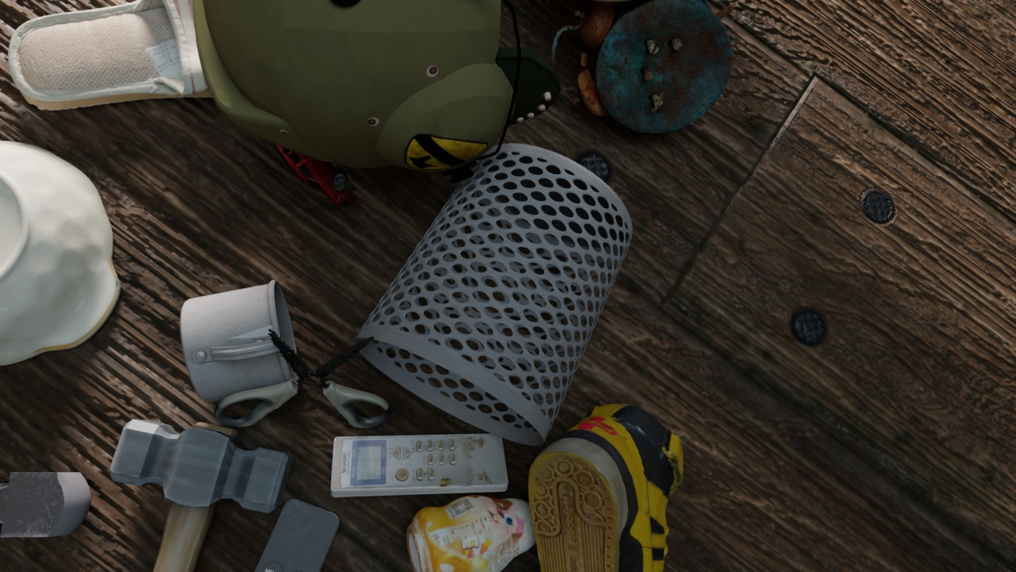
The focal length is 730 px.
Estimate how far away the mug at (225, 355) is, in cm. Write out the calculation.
Edge pixels: (183, 356), (293, 328)
True size ≈ 8.3 cm
Size in the image = √((293 − 183)² + (356 − 328)²) = 114 px
Depth = focal length × true size / size in the image = 730 × 8.3 / 114 = 53.1 cm
